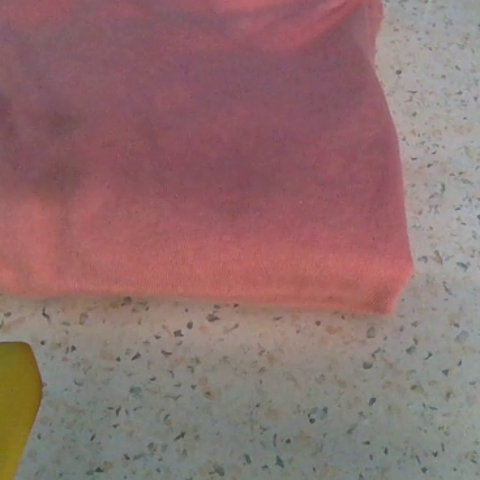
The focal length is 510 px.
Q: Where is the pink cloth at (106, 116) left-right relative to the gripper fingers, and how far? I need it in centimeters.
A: 6.4 centimeters left
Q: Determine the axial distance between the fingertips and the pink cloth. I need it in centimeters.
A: About 10.1 centimeters
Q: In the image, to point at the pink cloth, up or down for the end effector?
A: Up
